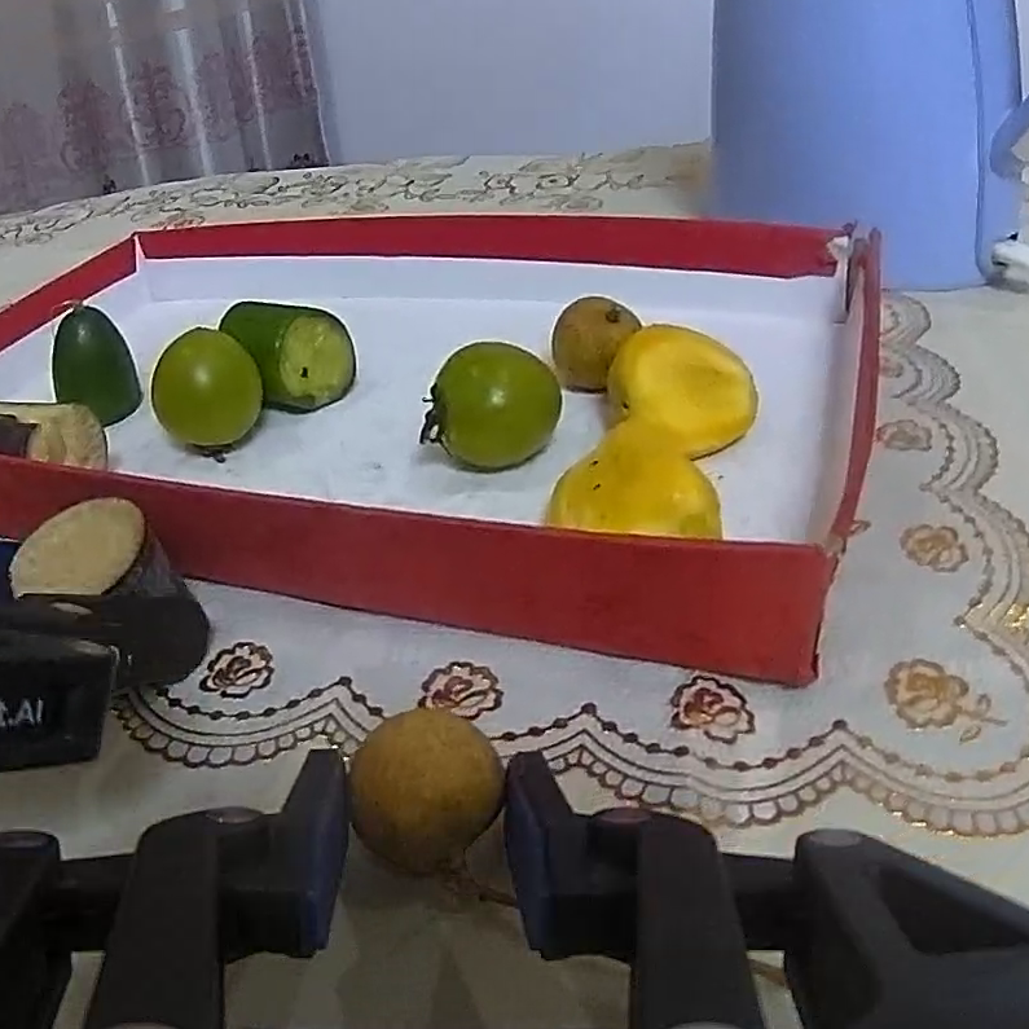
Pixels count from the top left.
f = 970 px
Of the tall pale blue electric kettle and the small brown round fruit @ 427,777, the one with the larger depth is the tall pale blue electric kettle.
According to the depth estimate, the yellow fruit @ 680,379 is 25.0 cm from the camera.
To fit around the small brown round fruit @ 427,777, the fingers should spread 2.2 cm.
